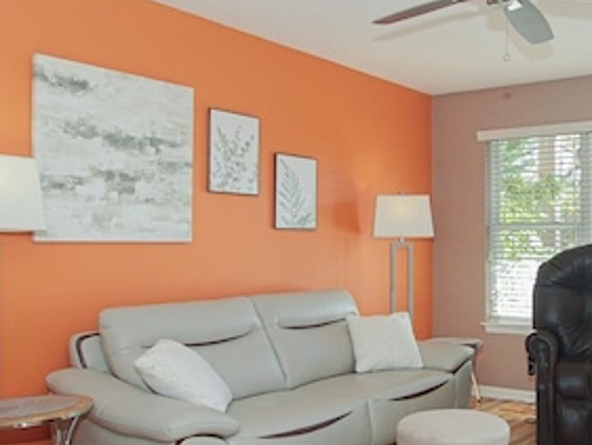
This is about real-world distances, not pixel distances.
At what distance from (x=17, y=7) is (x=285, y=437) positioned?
7.47ft

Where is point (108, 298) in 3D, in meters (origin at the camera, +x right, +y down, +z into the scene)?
(-0.93, 0.40, 3.92)

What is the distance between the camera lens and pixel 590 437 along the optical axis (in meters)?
3.85

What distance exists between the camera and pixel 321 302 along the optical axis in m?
4.56

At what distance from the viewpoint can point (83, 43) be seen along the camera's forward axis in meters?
3.90

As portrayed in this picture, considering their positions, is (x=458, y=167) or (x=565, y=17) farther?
(x=458, y=167)

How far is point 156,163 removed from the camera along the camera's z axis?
163 inches

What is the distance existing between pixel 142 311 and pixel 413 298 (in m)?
2.82

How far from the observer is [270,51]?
4.83 meters

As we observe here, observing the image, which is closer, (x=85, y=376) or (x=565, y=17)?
(x=85, y=376)

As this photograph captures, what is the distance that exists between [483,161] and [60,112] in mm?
3422

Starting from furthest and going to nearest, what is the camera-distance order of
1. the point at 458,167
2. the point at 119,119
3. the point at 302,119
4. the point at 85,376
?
the point at 458,167, the point at 302,119, the point at 119,119, the point at 85,376

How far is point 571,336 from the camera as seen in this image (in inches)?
174

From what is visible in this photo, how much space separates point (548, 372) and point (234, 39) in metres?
2.74

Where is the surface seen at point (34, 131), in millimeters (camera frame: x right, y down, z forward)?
(-1160, -394, 3679)

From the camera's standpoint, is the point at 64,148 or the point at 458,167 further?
the point at 458,167

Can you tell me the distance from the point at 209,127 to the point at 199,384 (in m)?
1.68

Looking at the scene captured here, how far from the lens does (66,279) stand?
3755 millimetres

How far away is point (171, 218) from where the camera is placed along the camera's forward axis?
4185mm

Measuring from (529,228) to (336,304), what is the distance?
194cm

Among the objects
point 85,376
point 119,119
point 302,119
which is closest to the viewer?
point 85,376

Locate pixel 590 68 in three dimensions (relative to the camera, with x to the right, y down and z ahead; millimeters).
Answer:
(2135, -1125, 5071)

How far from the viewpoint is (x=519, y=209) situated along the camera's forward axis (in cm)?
568
